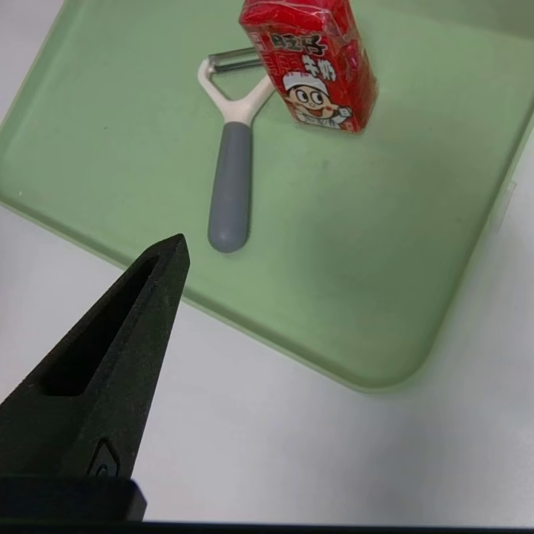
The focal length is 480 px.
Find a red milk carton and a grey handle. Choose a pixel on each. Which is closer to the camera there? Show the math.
Red milk carton: at (303, 30), depth ≈ 22.4 cm
Grey handle: at (233, 164), depth ≈ 30.3 cm
Depths: 22.4 < 30.3
Answer: red milk carton
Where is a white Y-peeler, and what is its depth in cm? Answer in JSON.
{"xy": [227, 232], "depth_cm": 29.2}
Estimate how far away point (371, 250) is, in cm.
28.2
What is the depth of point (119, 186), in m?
0.349
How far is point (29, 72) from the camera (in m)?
0.389
